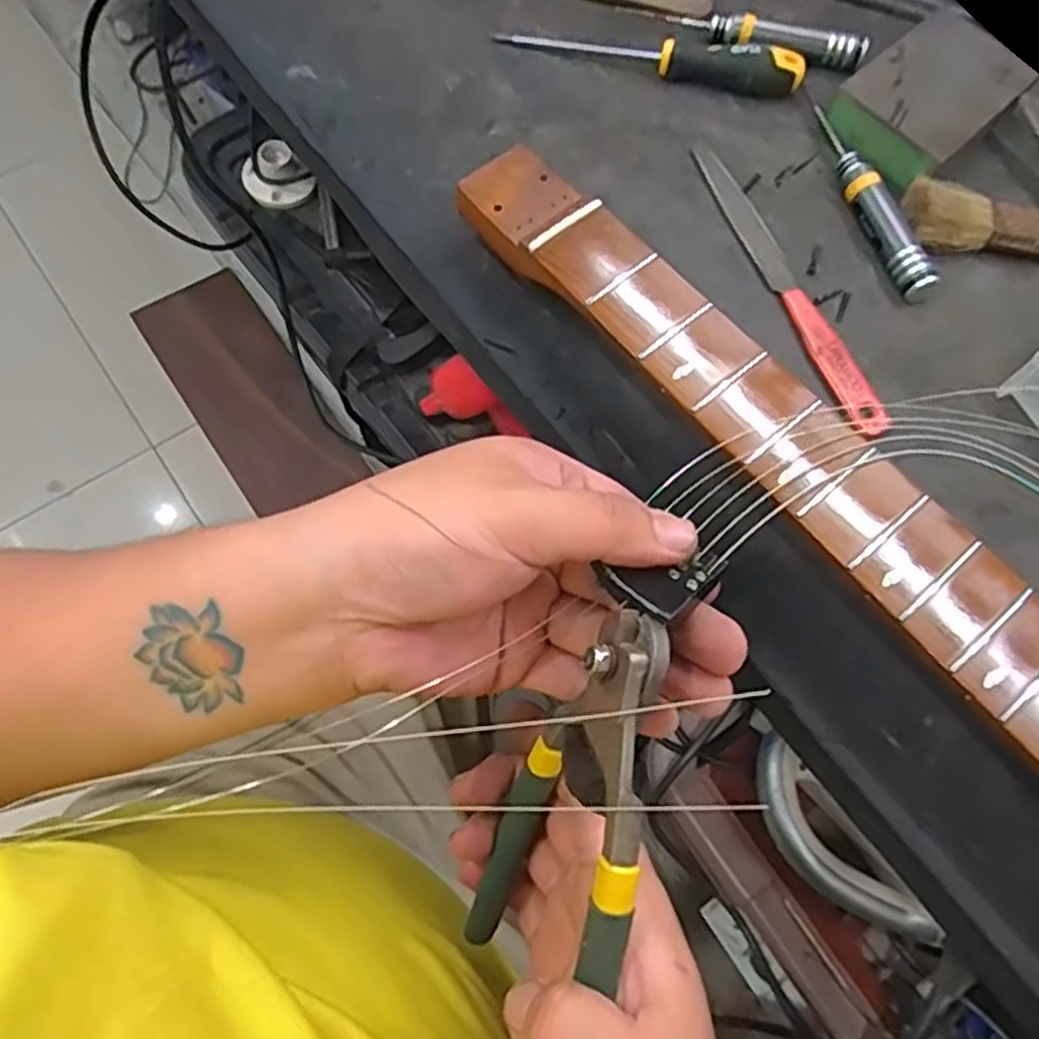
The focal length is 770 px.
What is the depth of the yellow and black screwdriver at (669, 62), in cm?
42.9
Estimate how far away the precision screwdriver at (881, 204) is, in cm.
40.5
